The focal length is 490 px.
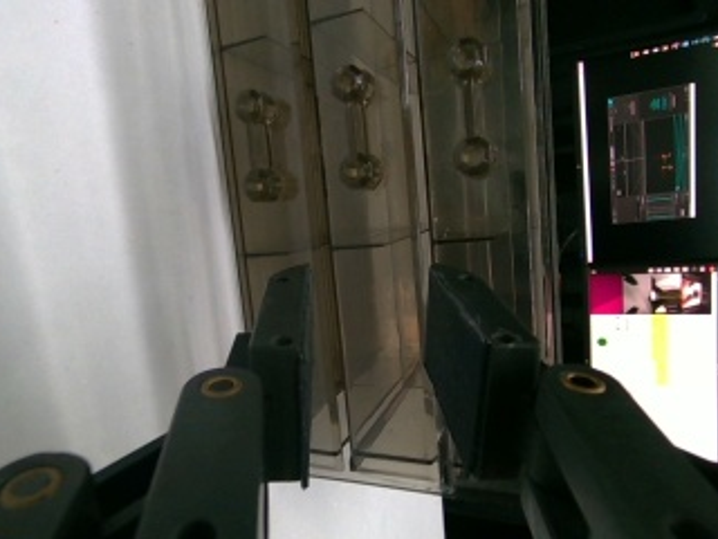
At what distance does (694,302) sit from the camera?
1308mm

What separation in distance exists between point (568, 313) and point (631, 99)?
59.6 centimetres

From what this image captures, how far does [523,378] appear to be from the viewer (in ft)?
0.245

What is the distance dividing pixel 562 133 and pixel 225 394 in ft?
4.687

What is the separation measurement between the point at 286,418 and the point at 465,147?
91 mm

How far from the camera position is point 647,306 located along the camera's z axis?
4.419 ft

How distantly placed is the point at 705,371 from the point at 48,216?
159.6 centimetres

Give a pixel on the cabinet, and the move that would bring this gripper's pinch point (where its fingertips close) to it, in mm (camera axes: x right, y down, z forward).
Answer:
[371,203], offset (2, -27, 41)

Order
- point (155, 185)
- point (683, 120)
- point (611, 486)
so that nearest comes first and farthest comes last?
point (611, 486) < point (155, 185) < point (683, 120)

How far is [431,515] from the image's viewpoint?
0.431 metres

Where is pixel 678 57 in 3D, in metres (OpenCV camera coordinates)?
(0.746, -0.497, 1.183)

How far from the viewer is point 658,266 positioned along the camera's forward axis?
1304 mm

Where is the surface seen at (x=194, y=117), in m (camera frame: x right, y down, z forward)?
(-0.054, -0.049, 0.156)

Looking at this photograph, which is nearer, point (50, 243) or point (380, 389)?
point (50, 243)

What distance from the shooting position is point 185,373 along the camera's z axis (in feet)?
0.488

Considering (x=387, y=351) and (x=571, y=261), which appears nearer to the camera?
(x=387, y=351)

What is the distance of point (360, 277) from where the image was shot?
0.159 m

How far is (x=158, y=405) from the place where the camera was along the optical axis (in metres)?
0.138
